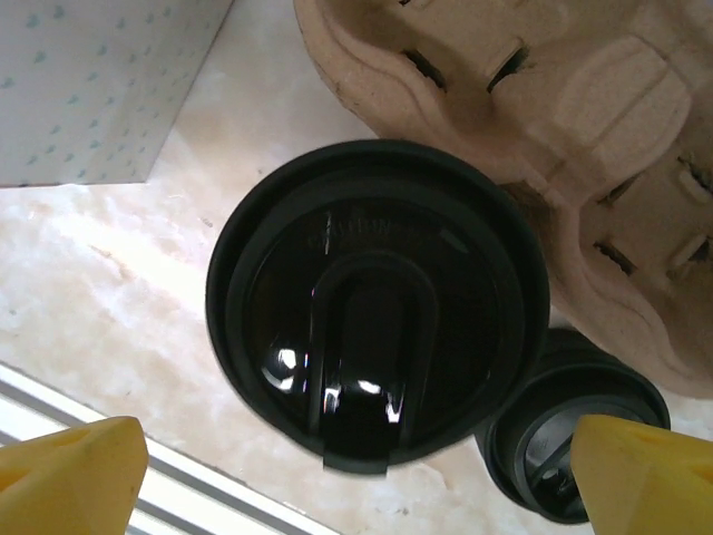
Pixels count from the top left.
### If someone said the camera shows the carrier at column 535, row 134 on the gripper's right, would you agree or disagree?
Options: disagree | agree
agree

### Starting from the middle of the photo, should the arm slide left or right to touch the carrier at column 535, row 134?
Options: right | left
right

